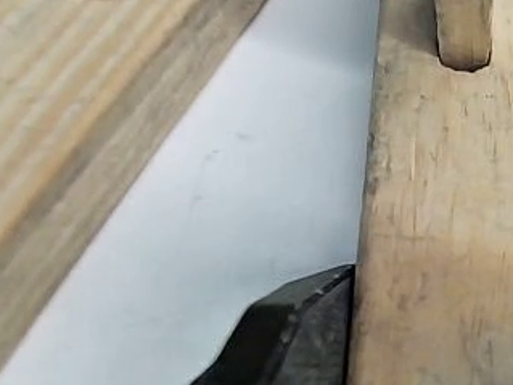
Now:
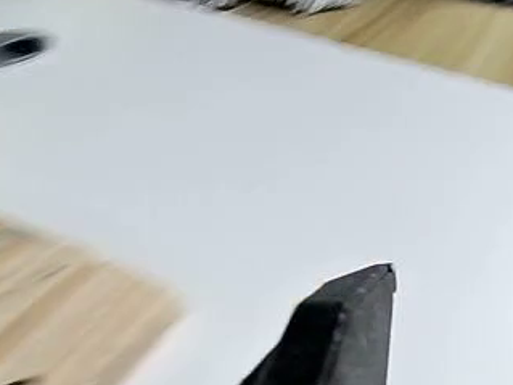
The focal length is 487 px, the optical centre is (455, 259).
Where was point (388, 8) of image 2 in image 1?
out of view
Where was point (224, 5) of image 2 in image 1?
out of view
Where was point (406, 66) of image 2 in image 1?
out of view
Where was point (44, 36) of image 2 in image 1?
out of view
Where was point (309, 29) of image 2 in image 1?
out of view
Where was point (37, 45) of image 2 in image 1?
out of view
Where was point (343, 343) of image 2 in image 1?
on the gripper
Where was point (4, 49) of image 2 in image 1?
out of view
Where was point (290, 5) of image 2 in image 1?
out of view
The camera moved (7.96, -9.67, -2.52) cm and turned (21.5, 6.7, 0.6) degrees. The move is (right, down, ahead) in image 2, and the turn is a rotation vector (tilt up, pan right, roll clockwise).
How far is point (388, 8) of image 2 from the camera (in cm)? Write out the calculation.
Same point in image 1: out of view, so can't triangulate
Estimated depth: about 53.0 cm
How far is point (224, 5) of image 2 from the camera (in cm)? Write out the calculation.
Same point in image 1: out of view, so can't triangulate
Estimated depth: about 46.9 cm
